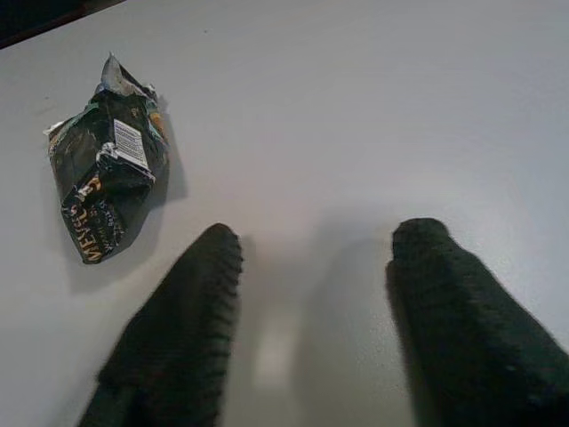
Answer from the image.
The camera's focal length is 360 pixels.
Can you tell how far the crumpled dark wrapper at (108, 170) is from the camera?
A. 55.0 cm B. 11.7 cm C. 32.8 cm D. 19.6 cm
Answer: B
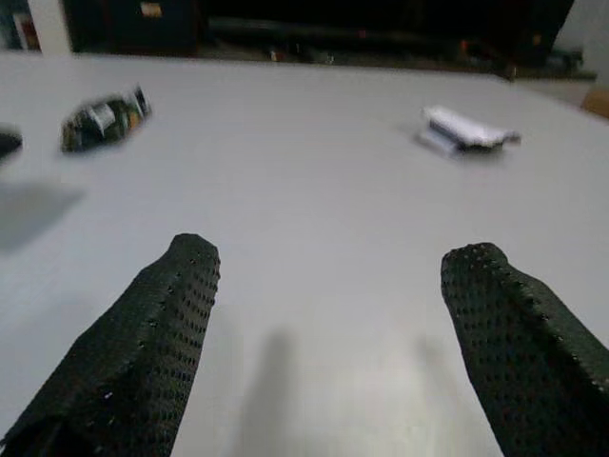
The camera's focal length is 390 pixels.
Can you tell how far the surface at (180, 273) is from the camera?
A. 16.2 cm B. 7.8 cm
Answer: B
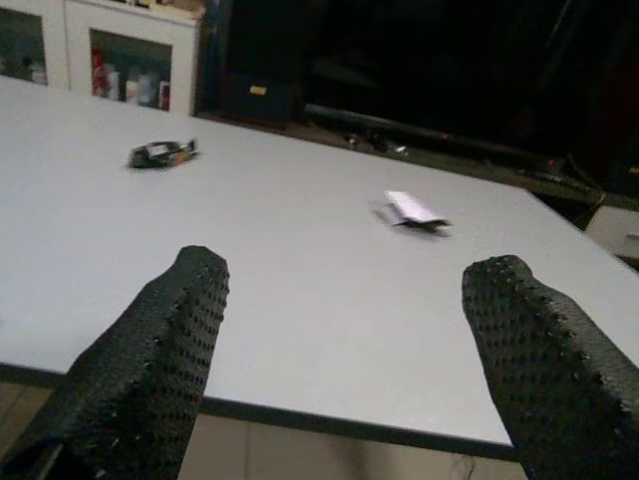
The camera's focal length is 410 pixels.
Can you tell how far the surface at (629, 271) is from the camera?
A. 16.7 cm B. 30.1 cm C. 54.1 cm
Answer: C
